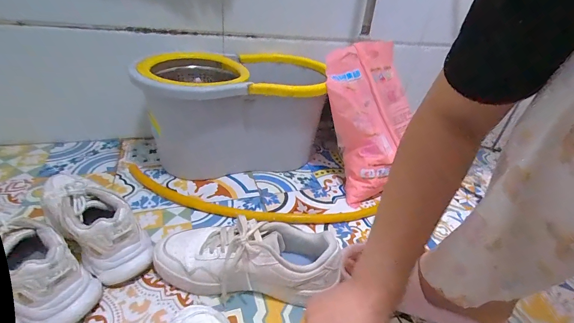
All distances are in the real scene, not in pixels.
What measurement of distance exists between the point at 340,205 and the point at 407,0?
22.66 inches

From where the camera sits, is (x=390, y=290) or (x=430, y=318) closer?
(x=390, y=290)

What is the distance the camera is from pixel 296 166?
770mm

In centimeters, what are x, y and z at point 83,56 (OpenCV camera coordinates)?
(-45.6, -23.6, 67.3)

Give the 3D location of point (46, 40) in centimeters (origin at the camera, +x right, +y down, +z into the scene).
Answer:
(-50.4, -25.4, 62.9)

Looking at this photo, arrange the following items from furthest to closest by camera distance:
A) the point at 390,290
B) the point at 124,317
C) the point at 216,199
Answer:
the point at 216,199 > the point at 124,317 > the point at 390,290

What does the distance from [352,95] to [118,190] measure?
53.5 centimetres

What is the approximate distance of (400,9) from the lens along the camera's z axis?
79.5 cm

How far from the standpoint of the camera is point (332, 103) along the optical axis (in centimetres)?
62.0

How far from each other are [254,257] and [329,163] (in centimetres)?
42.7

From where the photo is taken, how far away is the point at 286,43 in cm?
80.4

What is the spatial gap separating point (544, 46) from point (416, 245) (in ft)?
0.71

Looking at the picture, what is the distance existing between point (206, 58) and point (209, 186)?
0.31 meters

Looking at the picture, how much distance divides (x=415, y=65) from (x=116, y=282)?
937 millimetres

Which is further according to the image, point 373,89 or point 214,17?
point 214,17

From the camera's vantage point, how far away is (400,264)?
32.7 cm

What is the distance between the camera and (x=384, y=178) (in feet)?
2.13

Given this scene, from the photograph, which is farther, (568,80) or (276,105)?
(276,105)

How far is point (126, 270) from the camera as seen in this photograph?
447mm

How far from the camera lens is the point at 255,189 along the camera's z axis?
0.67 meters

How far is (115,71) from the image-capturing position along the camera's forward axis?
0.71m

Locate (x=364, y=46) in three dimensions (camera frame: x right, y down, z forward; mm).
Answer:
(178, -266, 693)

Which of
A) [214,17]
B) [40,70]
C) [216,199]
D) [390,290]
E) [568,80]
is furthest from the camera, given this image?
[214,17]
